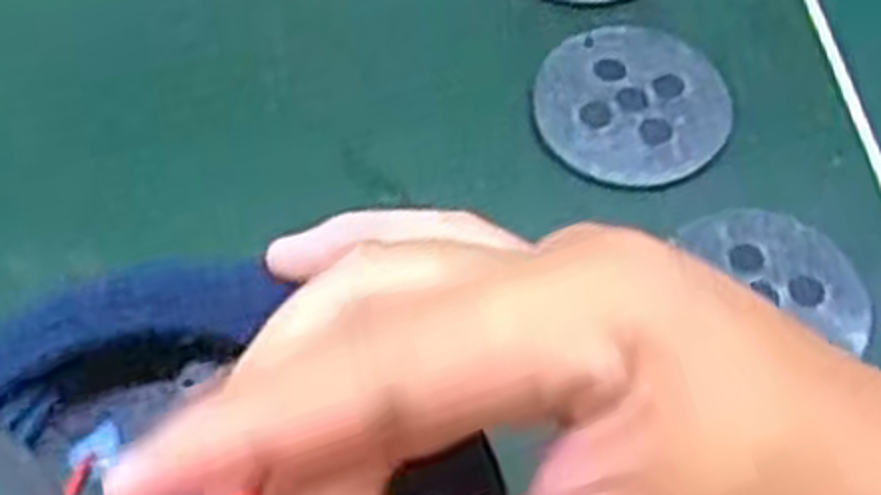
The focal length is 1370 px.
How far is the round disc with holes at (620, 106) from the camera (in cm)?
43.4
